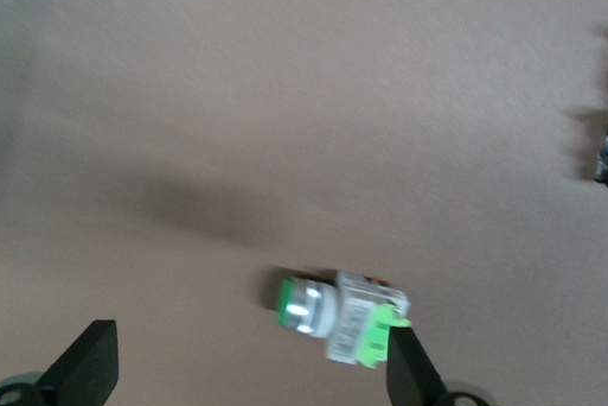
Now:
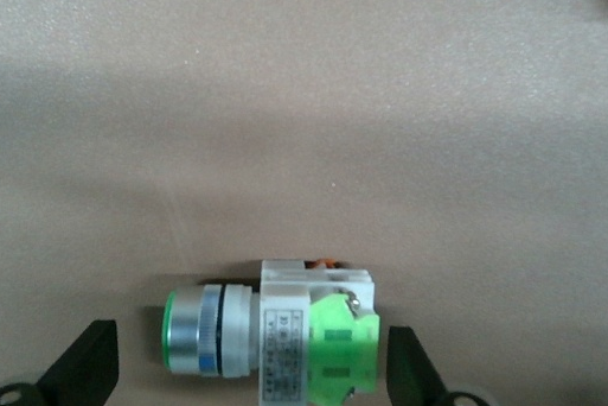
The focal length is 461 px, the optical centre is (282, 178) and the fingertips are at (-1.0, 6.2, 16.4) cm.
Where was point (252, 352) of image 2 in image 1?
[332, 325]
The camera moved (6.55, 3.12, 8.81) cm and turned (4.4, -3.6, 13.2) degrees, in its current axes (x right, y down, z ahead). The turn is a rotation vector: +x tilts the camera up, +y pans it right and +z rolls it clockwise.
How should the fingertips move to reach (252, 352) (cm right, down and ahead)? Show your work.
Same point in image 1: (332, 325)
Lens distortion: small
Without the rotation = (332, 325) rotated by (-4.4, 3.6, -13.2) degrees = (401, 347)
Shift in x = 401 - 252 = 149 px
Pixels from centre = 401 - 282 = 119 px
Depth = (focal length × move right - pixels from centre × move ahead) / shift = (461 × 6.55 - 119 × 8.81) / 149 = (3019.55 - 1048.39) / 149 = 1971.16 / 149 = 13.2 cm
Right of the camera = (x - centre x) × depth / focal length = (252 - 282) × 13.2 / 461 = -0.9 cm
Down from the camera = (y - centre y) × depth / focal length = (352 - 178) × 13.2 / 461 = 5.0 cm
Offset = (right, down, depth) - fingertips = (-0.9, 5.0, 13.2) - (-1.0, 6.2, 16.4) = (0.1, -1.2, -3.2) cm
If I closed now, would that point be between the fingertips? maybe
